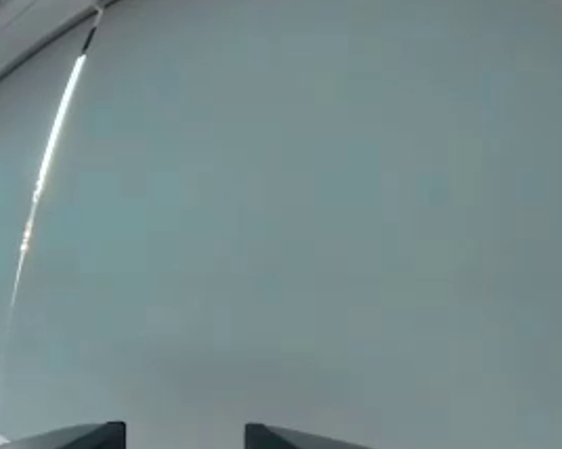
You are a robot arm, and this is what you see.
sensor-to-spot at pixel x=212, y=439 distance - 51 cm
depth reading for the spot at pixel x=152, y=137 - 83 cm
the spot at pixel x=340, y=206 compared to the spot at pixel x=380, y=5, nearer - the spot at pixel x=340, y=206
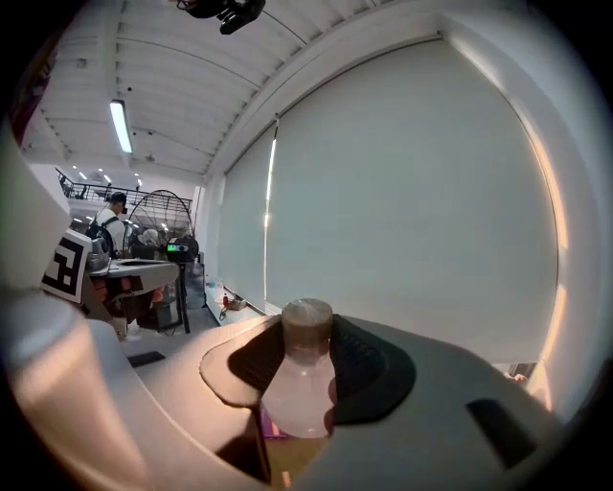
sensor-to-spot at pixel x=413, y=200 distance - 51 cm
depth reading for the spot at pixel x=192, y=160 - 226 cm
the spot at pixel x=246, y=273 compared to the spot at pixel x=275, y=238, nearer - the spot at pixel x=275, y=238
